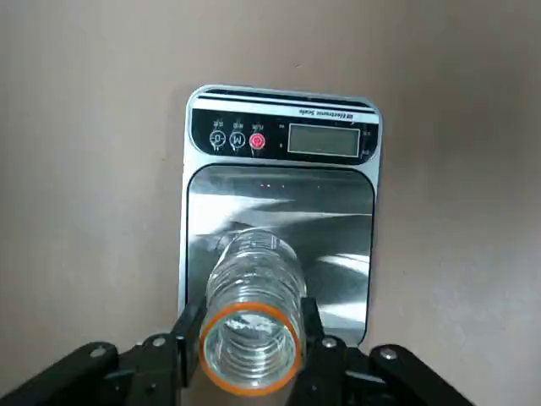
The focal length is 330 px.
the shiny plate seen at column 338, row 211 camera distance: 24.4 centimetres
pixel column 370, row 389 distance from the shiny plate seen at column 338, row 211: 15.8 centimetres
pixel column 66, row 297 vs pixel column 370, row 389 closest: pixel column 370, row 389
